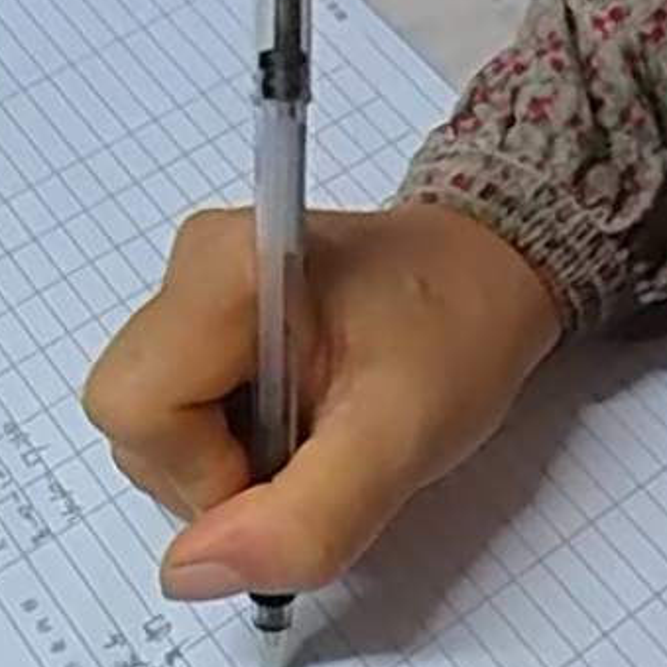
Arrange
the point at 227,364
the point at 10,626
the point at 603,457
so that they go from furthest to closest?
the point at 603,457, the point at 10,626, the point at 227,364

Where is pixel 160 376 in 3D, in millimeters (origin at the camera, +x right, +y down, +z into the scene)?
(-32, 8, 242)

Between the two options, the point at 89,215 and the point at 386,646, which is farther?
the point at 89,215

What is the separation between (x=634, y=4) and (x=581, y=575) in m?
0.128

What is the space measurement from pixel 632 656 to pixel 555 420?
5.9cm

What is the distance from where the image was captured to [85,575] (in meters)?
0.300

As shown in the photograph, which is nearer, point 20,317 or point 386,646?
point 386,646

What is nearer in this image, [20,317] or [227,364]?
[227,364]

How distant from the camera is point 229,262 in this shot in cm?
25.2

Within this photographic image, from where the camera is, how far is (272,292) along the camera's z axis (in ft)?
0.827

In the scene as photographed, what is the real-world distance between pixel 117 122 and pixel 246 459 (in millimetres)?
139

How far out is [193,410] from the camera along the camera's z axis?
0.245 meters

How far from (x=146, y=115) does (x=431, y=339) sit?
135 mm

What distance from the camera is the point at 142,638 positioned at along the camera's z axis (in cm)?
29.3

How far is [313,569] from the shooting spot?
9.88 inches

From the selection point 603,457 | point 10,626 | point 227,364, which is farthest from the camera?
point 603,457

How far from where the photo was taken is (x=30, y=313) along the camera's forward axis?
1.089ft

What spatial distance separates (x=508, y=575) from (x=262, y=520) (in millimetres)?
80

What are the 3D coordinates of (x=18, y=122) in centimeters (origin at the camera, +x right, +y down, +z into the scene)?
(-8.6, -5.7, 36.1)

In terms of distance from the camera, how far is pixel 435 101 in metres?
0.377

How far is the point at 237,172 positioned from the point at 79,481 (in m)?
0.097

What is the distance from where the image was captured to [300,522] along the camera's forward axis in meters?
0.250

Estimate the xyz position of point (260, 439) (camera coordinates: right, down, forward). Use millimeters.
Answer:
(-14, 21, 260)
